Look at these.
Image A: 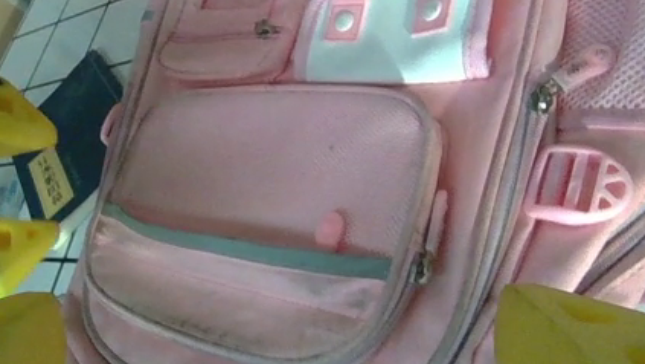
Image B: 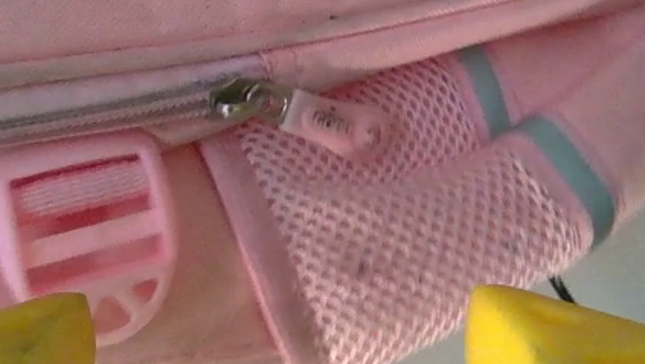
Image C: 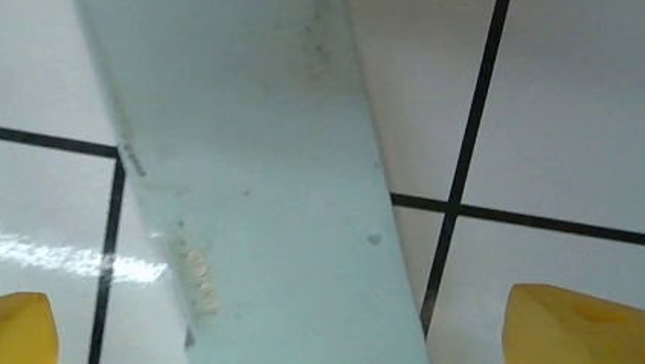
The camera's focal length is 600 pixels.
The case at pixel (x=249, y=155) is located 2.4 in from the end effector's fingertips.
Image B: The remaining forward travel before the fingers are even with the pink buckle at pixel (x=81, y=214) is 1.3 in.
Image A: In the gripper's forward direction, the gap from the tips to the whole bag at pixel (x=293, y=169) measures 7.9 in.
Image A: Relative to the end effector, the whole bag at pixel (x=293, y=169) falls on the right.
